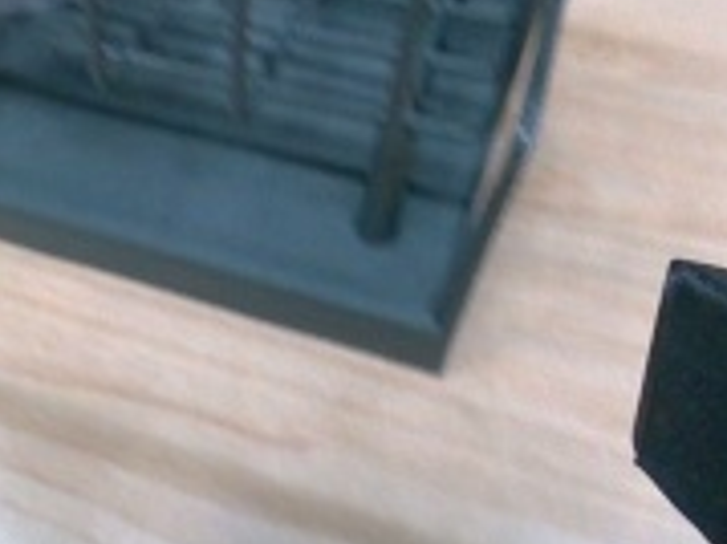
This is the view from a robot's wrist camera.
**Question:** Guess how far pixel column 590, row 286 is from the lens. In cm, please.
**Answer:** 20.6 cm from the camera.

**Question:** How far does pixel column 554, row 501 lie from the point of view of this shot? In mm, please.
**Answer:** I'd say 169 mm.

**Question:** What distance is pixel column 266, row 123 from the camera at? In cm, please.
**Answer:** 19.2 cm from the camera.

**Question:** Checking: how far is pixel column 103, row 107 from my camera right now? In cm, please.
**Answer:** Looks like 19.1 cm.

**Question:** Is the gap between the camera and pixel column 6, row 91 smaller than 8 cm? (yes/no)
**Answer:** No.

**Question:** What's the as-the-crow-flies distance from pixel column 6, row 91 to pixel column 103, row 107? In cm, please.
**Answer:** I get 2.4 cm.

